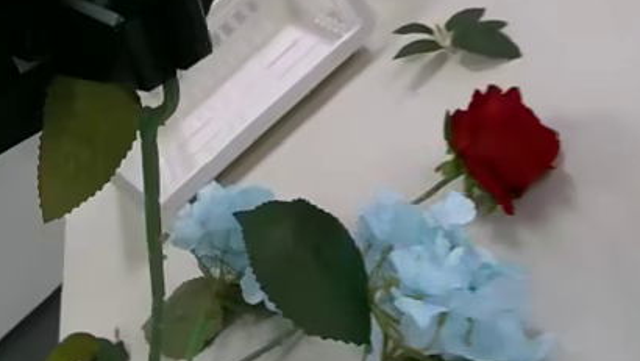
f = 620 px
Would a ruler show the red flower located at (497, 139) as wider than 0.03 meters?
Yes

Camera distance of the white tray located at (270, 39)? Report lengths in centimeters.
I'd say 95.9 centimeters.

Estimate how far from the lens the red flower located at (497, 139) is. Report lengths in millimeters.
About 414 millimeters from the camera.

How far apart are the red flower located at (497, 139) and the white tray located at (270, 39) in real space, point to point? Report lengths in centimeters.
58.9 centimeters

